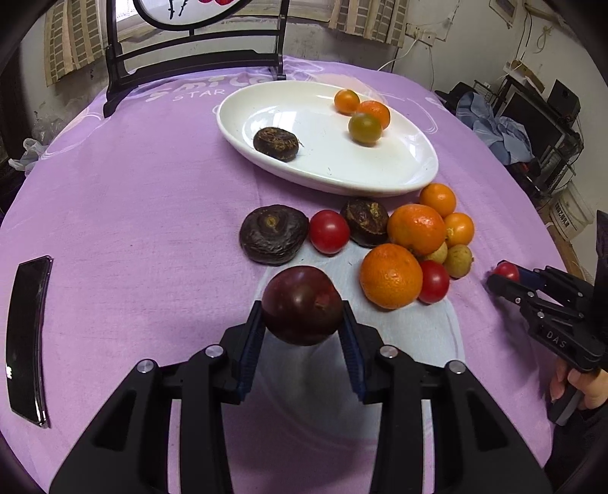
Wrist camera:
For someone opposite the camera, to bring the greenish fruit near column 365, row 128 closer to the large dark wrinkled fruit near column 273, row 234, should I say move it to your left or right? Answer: Right.
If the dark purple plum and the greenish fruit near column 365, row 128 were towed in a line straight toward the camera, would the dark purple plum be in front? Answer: Yes.
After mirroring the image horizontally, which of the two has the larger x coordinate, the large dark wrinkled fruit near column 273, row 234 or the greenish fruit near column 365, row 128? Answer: The large dark wrinkled fruit.
